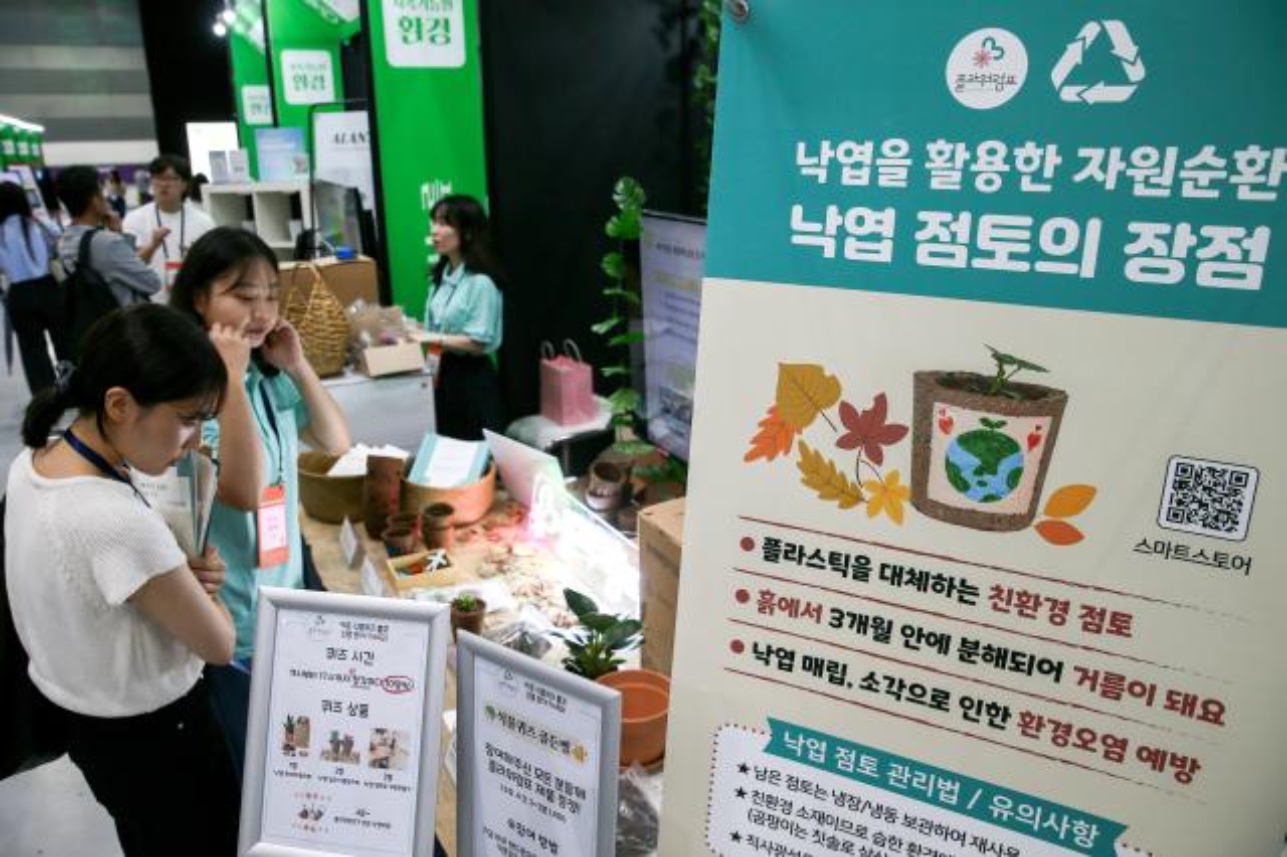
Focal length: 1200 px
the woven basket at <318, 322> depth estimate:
3.5 meters
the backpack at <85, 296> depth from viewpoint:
4.4 meters
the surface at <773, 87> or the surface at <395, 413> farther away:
the surface at <395, 413>
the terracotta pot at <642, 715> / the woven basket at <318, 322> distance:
2.1 meters
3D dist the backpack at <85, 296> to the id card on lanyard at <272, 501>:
2.7 meters
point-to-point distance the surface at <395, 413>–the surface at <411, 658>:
2.2 meters
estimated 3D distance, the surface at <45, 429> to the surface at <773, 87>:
1.2 meters
